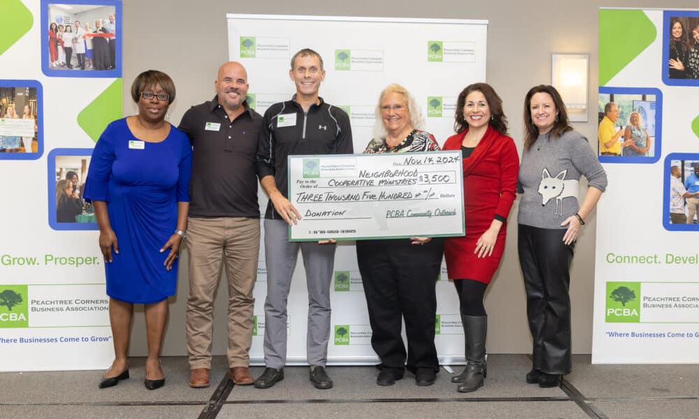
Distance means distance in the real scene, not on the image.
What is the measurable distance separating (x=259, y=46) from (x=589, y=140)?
2.33m

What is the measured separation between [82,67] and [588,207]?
9.86 feet

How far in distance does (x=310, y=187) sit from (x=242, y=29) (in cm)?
114

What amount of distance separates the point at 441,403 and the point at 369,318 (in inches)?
25.4

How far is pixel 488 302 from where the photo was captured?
3850mm

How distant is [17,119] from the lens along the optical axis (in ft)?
10.6

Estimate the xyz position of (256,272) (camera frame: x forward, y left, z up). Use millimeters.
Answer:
(3176, 541, -369)

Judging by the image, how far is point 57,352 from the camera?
3322 mm

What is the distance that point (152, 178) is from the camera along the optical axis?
282 cm

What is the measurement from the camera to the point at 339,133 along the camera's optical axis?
2.99m

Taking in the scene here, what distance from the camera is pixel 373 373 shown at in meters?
3.25

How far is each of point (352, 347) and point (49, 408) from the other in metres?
1.69

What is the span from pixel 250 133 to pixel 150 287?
989 millimetres

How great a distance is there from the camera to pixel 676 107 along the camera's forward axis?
3.39m

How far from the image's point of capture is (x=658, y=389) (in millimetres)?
2982

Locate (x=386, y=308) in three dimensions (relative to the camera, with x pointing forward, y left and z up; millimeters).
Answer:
(3008, -203, -547)

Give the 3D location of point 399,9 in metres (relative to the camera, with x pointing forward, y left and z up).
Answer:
(3.71, -0.34, 1.37)

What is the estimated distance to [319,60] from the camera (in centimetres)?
291

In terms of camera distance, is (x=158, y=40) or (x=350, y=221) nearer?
(x=350, y=221)
